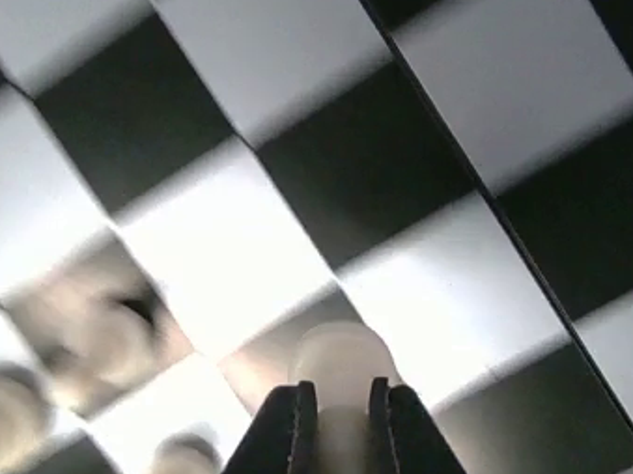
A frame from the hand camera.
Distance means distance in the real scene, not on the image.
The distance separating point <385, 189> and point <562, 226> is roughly 3.3 cm.
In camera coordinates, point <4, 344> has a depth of 15.4 cm.
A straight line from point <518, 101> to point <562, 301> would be 3.8 cm long.
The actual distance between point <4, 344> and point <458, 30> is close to 11.1 cm.
